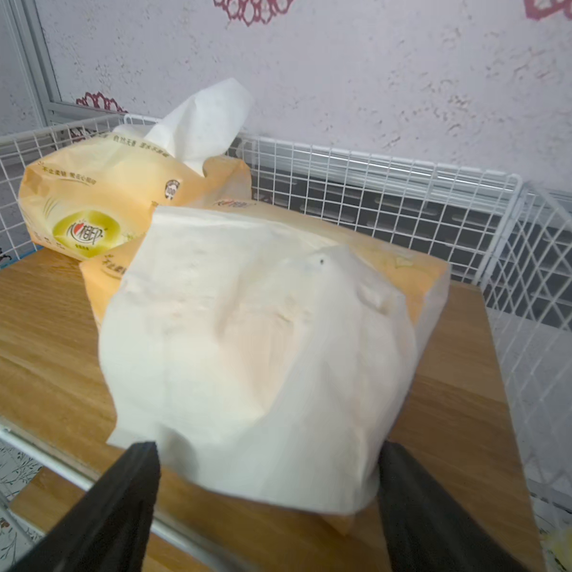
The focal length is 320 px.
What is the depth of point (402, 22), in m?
0.343
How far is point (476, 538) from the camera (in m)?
0.061
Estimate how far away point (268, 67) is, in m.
0.425
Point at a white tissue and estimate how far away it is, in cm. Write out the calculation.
Pixel: (197, 132)
Edge pixels: (183, 102), (229, 146)
Apparent span = sqrt((229 - 183)^2 + (146 - 102)^2) = 64 px
Real span ≈ 4.1 cm
Depth = focal length * real span / apparent span = 320 * 4.1 / 64 = 20.5 cm
